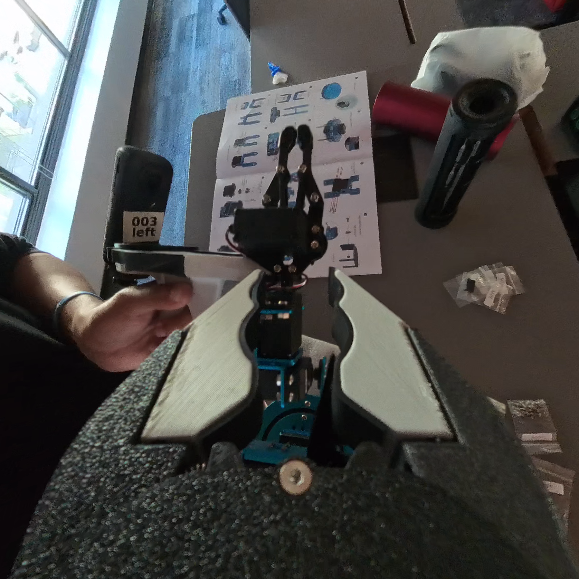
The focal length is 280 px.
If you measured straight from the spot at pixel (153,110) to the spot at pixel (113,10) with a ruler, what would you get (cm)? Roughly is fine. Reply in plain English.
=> The straight-line distance between the spot at pixel (153,110) and the spot at pixel (113,10) is 85 cm.
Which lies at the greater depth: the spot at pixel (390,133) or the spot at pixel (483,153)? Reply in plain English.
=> Given the spot at pixel (390,133) and the spot at pixel (483,153), the farther one from the lens is the spot at pixel (390,133).
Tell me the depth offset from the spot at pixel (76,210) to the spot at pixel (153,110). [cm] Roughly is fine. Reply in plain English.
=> Relative to the camera, the spot at pixel (153,110) is deeper than the spot at pixel (76,210) by 62 cm.
